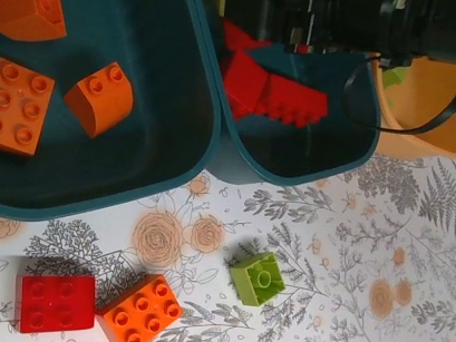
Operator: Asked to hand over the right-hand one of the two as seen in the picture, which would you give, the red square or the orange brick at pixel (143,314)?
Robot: the orange brick
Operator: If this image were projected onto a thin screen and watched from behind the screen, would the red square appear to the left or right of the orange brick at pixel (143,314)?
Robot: right
